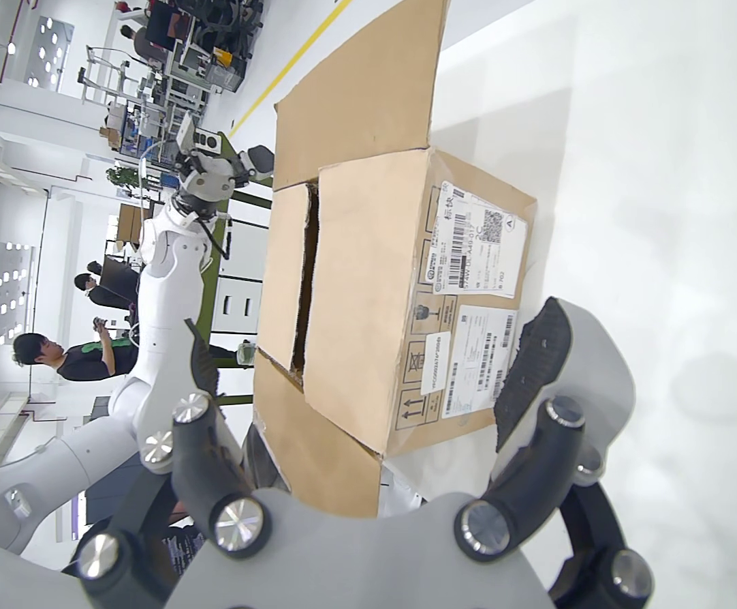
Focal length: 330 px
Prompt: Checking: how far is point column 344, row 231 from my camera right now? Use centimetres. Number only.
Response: 29.3

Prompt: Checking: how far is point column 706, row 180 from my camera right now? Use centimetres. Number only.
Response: 21.4

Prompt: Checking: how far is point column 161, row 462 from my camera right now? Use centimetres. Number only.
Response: 7.4

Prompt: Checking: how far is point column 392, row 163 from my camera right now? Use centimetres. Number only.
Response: 24.6

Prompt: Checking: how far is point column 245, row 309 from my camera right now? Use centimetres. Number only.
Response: 196.9

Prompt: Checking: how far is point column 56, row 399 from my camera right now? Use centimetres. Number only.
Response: 499.6

